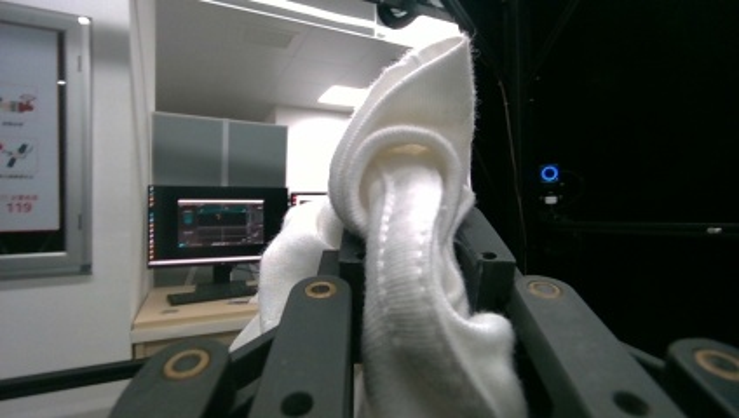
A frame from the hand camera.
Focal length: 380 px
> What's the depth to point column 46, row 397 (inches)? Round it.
44 inches.
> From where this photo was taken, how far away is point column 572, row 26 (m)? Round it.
Approximately 1.46 meters.
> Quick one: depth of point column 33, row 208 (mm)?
Around 1088 millimeters.
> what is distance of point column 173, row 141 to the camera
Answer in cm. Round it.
Roughly 191 centimeters.
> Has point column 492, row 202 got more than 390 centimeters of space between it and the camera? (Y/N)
N
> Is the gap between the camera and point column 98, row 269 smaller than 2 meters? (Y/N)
Y
